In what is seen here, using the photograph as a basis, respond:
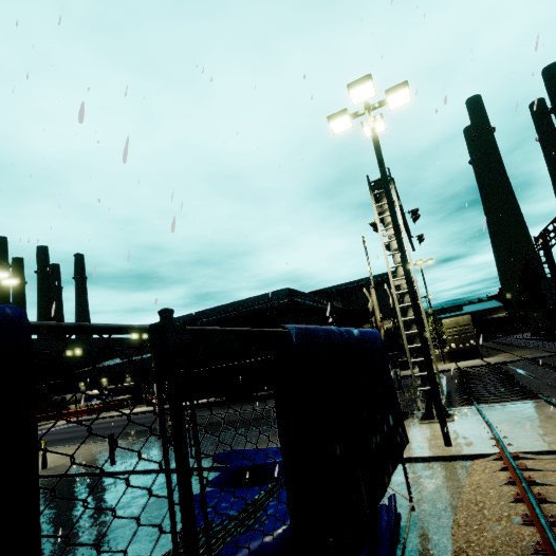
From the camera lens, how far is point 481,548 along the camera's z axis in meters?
4.14

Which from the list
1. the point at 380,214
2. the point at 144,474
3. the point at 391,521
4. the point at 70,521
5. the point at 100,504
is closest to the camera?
the point at 391,521

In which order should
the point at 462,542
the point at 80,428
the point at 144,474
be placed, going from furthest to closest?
1. the point at 80,428
2. the point at 144,474
3. the point at 462,542

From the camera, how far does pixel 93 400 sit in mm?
55616

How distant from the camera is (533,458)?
6584 mm

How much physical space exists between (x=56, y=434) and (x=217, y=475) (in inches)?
1208

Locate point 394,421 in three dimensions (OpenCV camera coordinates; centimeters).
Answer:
(183, 224, 505)

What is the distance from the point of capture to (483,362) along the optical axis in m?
26.4

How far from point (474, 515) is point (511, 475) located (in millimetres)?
1700

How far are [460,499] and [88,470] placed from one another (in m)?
13.2

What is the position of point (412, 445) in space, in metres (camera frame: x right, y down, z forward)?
(3.65, 4.53, 8.67)

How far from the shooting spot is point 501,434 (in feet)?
26.9

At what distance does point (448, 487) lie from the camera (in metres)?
6.17

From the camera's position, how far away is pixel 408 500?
562 centimetres

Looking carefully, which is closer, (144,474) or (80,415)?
(144,474)

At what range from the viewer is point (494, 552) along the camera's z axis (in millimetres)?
3975

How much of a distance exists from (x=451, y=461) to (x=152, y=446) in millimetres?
13217

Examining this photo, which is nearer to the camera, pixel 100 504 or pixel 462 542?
pixel 462 542

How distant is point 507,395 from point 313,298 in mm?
30920

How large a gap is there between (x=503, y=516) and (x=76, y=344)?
81.5 m

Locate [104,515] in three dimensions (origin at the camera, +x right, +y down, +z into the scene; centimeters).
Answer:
(-428, 589, 819)

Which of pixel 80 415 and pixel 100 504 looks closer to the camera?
pixel 100 504

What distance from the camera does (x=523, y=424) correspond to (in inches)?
343
